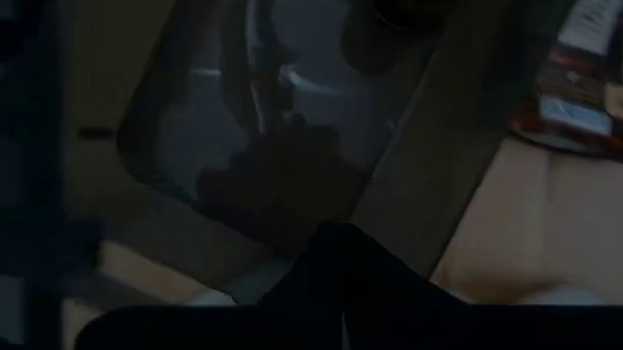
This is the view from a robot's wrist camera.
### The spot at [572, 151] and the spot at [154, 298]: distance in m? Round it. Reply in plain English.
0.21 m or so.

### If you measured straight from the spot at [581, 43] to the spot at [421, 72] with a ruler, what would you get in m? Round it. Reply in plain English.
Looks like 0.07 m.

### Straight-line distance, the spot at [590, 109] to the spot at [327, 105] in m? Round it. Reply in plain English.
0.12 m or so.

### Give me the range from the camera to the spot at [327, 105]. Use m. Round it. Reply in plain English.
0.16 m or so.

